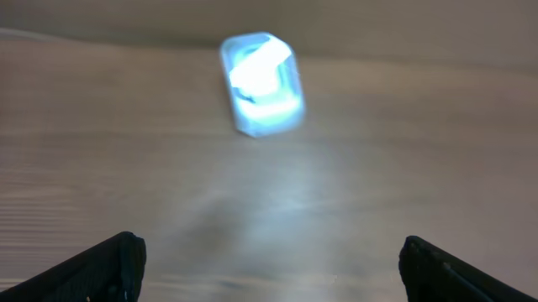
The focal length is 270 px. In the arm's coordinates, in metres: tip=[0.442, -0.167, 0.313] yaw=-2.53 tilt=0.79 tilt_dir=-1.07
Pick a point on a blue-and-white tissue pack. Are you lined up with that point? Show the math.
Blue-and-white tissue pack: at (256, 54)
Spot straight below the gripper: (244, 244)
Offset right in the image ≈ 0.007 m
Offset up in the image ≈ 0.257 m
Image right, in the arm's axes = (cos(yaw), sin(yaw)) = (cos(-2.53), sin(-2.53)) = (-0.819, -0.574)
Image up, in the arm's axes = (-sin(yaw), cos(yaw)) = (0.574, -0.819)
Move = offset right × image right + offset up × image up = 0.007 × (-0.819, -0.574) + 0.257 × (0.574, -0.819) = (0.142, -0.215) m
Target = tip + move = (0.442, -0.167) + (0.142, -0.215) = (0.584, -0.382) m
Length of the move = √(0.142² + (-0.215)²) = 0.258 m
Lined up (within 0.02 m)? 0.258 ≥ 0.02, so no
